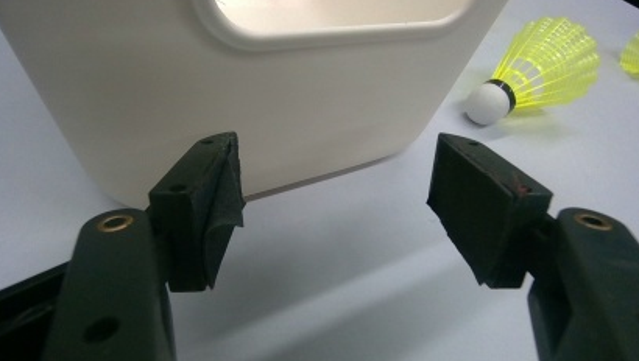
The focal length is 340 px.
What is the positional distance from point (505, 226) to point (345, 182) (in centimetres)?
10.3

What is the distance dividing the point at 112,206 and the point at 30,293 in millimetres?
85

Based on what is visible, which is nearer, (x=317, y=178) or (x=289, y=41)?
(x=289, y=41)

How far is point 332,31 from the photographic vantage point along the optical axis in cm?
9.6

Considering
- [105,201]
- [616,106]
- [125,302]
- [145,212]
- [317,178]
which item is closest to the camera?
[125,302]

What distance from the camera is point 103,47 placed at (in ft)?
0.25

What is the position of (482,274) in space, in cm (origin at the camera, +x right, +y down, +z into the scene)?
(4.2, 2.4, 8.6)

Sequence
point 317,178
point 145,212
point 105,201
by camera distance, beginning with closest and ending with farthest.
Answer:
point 145,212 < point 105,201 < point 317,178

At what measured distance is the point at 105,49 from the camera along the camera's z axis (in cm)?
7.6

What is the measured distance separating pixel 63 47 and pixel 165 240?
0.159 ft

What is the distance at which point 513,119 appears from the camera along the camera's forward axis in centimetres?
24.8

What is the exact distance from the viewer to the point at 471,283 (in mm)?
154

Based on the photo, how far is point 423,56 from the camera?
126 millimetres

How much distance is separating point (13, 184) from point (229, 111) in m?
0.11

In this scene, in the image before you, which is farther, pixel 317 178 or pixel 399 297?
pixel 317 178

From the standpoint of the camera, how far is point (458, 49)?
134 mm

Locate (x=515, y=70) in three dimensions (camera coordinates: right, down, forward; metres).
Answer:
(0.130, -0.073, 0.222)

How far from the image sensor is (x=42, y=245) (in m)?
0.13

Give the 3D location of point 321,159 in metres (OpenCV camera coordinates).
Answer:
(0.001, -0.010, 0.155)

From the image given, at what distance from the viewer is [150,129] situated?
0.330 ft

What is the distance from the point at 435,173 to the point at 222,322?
0.301 ft

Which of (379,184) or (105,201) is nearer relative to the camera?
(105,201)

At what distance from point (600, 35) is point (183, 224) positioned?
52.0cm
